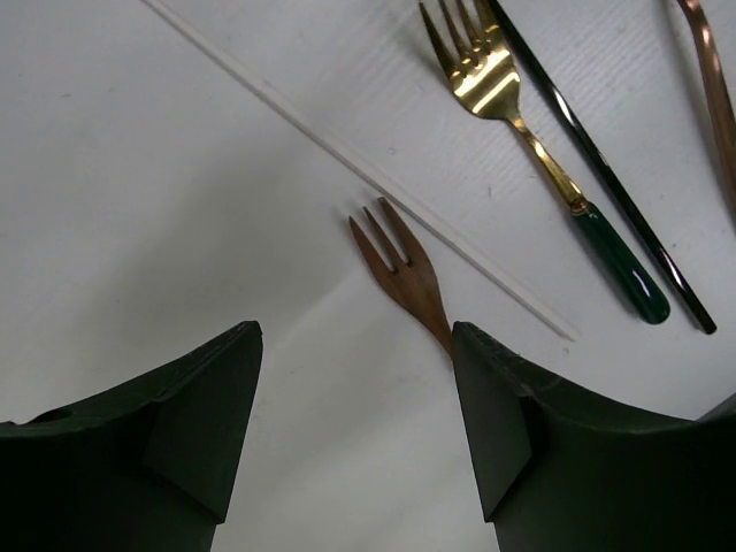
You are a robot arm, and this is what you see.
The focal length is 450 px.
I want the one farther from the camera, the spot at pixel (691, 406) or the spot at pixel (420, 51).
The spot at pixel (691, 406).

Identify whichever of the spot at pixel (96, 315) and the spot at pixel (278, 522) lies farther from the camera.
The spot at pixel (278, 522).

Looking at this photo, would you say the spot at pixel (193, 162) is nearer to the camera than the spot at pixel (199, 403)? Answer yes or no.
No.

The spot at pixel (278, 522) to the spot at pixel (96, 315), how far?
Around 15.3 centimetres.

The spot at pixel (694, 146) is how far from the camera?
Around 19.2 centimetres.

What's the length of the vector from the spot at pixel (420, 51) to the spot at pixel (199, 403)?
Around 13.5 centimetres.

